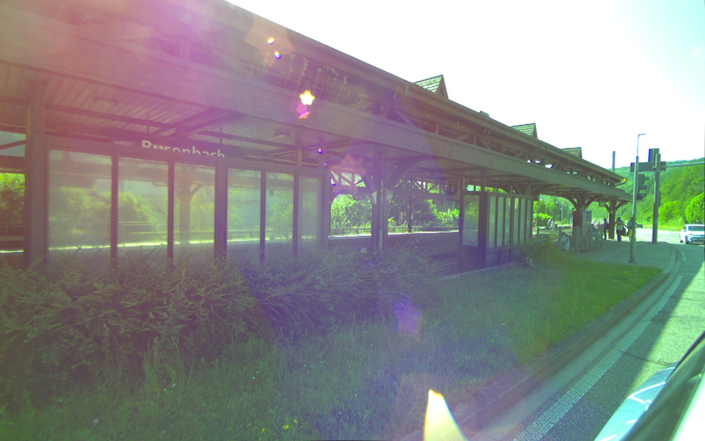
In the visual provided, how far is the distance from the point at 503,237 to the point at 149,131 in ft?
32.7

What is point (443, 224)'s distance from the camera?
39515 millimetres

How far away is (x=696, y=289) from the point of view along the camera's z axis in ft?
26.5

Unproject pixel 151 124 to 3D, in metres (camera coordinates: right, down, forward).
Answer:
(-3.13, -1.41, 5.83)

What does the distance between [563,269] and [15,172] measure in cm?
2153

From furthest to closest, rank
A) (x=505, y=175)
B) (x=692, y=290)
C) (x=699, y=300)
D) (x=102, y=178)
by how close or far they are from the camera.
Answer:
1. (x=505, y=175)
2. (x=692, y=290)
3. (x=699, y=300)
4. (x=102, y=178)

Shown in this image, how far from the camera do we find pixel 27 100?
472 centimetres

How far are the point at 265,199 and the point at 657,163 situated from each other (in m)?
30.9

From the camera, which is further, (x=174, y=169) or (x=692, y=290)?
(x=692, y=290)

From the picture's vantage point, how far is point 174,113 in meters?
5.05

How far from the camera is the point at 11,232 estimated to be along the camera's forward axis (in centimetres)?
1595

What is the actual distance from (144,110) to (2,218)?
54.4ft

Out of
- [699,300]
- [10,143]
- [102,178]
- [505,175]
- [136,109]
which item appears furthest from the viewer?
[10,143]

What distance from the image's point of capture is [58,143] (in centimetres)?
366

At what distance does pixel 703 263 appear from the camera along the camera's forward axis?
13.2m

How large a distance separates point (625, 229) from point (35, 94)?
108 feet

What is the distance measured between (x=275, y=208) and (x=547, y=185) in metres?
14.1

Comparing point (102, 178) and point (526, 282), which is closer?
point (102, 178)

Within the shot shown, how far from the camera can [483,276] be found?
8.55m

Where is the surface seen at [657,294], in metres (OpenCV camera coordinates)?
(6.30, 1.52, 7.41)

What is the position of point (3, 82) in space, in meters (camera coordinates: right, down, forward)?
(-3.65, -1.36, 3.87)

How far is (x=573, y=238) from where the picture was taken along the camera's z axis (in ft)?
50.2

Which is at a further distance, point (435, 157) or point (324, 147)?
point (435, 157)
